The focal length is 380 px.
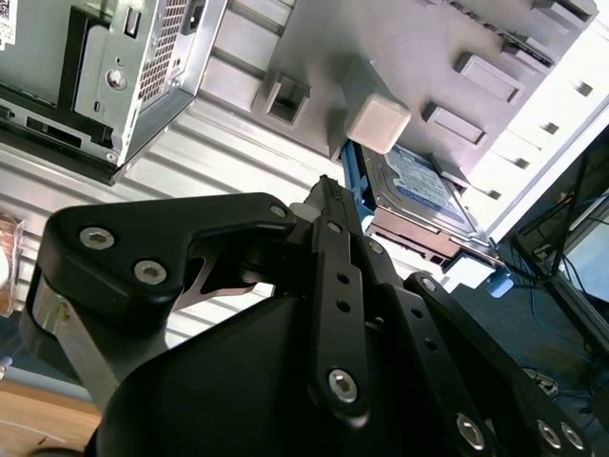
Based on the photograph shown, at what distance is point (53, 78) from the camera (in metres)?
0.183

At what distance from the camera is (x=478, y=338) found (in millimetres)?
105

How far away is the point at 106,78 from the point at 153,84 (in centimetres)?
8.6

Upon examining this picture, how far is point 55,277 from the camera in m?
0.075

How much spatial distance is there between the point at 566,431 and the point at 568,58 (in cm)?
34.3

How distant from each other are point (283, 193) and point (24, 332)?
12.33 inches

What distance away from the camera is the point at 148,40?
163 millimetres

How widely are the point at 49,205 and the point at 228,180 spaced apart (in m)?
0.200

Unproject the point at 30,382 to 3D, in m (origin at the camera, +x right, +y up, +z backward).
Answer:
(-0.593, -0.341, -0.811)

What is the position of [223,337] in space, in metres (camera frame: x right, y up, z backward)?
(-0.016, -0.022, -0.074)

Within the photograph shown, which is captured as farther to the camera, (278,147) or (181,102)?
(278,147)

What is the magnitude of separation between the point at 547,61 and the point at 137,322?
342 mm

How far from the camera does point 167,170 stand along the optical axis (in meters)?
0.381

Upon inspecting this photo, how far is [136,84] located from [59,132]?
55 mm

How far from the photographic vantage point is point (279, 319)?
0.278 ft

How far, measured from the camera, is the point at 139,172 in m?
0.383

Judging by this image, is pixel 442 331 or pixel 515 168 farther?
pixel 515 168

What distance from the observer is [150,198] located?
0.400 m

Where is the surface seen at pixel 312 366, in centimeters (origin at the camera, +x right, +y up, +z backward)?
(0.2, -2.5, -6.8)

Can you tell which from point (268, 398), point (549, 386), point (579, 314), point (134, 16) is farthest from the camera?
point (549, 386)

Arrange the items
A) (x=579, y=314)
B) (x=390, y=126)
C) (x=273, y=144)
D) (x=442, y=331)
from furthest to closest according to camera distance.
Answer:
(x=579, y=314) > (x=273, y=144) > (x=390, y=126) > (x=442, y=331)

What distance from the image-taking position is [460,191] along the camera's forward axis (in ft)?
1.112
